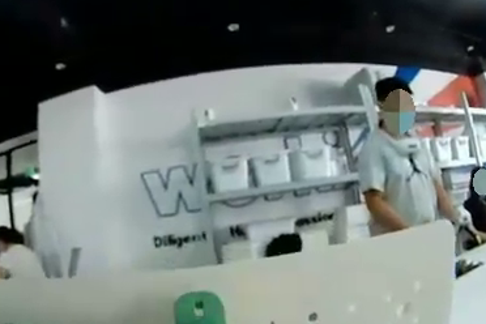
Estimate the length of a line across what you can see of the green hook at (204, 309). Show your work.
Real size ≈ 2.4 cm
Edges: (174, 309), (224, 309)
Apparent size = 224 − 174 = 50 px
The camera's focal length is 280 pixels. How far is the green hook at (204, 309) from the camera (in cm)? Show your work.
Distance from the camera = focal length × real size / apparent size = 280 × 2.4 / 50 = 13.4 cm
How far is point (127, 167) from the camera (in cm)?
271.8
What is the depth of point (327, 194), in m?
2.574
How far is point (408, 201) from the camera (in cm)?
106.9
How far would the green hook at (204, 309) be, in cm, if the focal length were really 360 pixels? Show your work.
Distance from the camera = focal length × real size / apparent size = 360 × 2.4 / 50 = 17.3 cm
